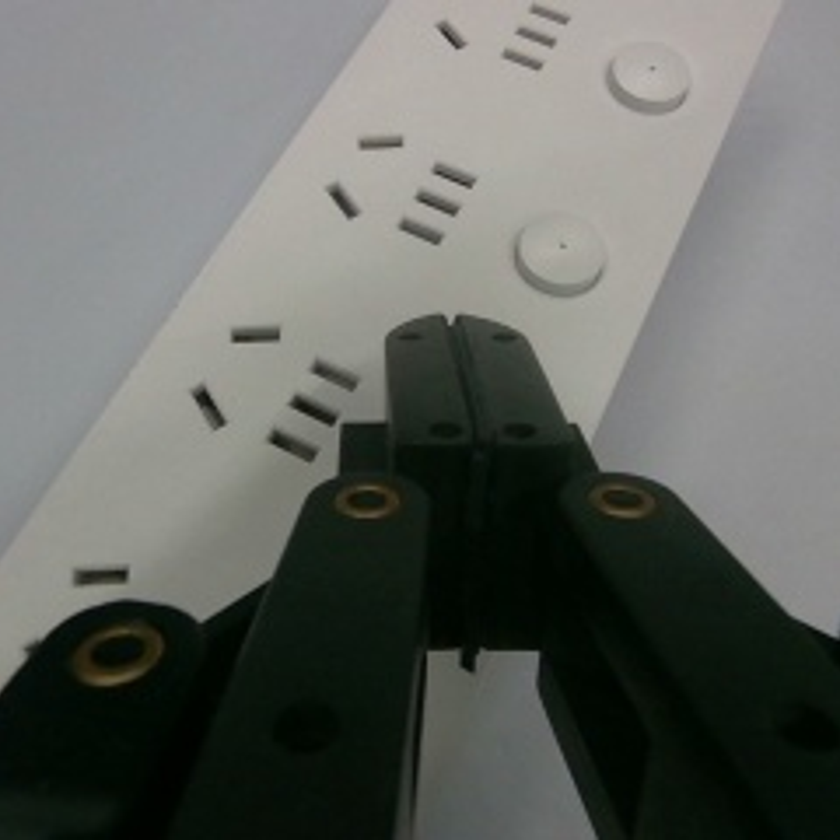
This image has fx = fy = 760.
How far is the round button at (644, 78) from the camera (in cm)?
13.8
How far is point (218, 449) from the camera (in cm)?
11.2
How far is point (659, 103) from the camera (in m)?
0.133
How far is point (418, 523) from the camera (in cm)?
7.3
